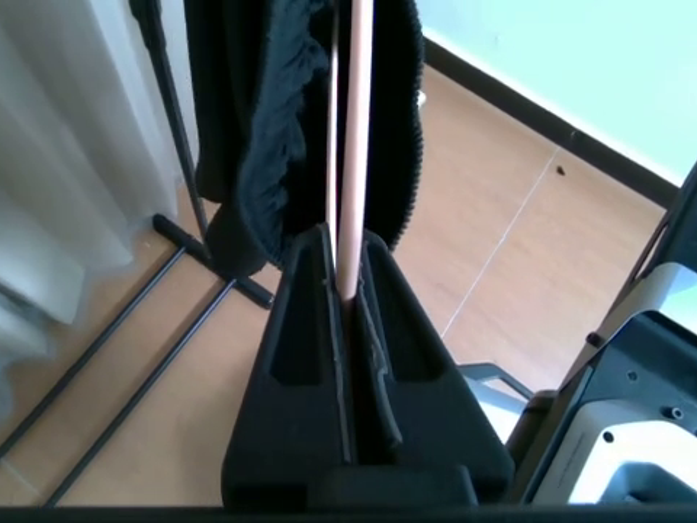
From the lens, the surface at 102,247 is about 1.1 meters away.
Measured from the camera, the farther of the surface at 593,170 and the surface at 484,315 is the surface at 593,170.
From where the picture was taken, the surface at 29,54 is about 0.7 meters away.
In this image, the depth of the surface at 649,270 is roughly 0.4 meters.
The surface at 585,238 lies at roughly 1.5 meters from the camera.
